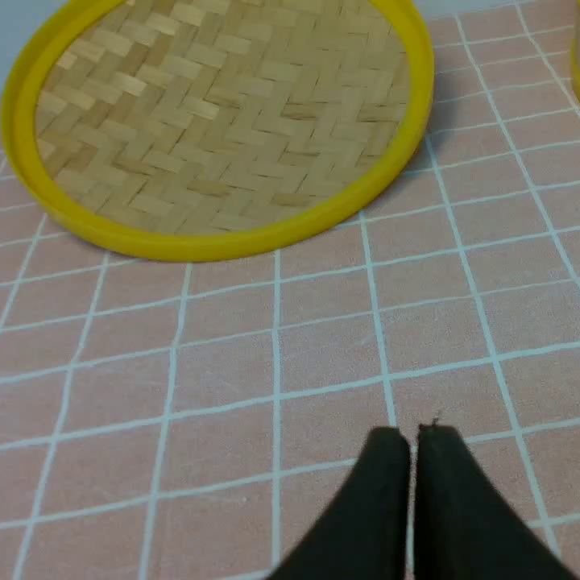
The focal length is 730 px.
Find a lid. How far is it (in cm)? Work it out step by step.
Pixel: (216, 129)
Edge pixels: (1, 131), (424, 131)
Apparent span = 424 - 1 = 423 px
Physical span ≈ 23.4 cm
Distance = focal length × physical span / apparent span = 730 × 23.4 / 423 = 40.4 cm
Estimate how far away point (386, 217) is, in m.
0.388
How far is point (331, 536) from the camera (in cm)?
8.2
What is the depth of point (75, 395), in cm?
31.4
